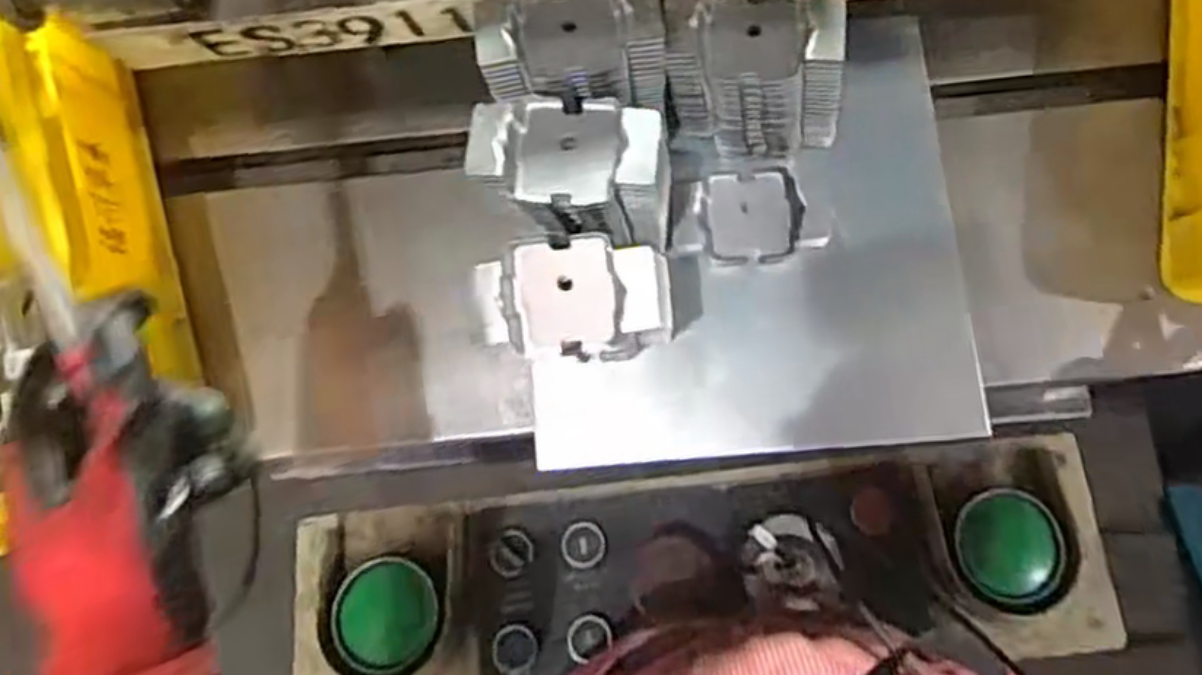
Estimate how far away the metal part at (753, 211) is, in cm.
57.7
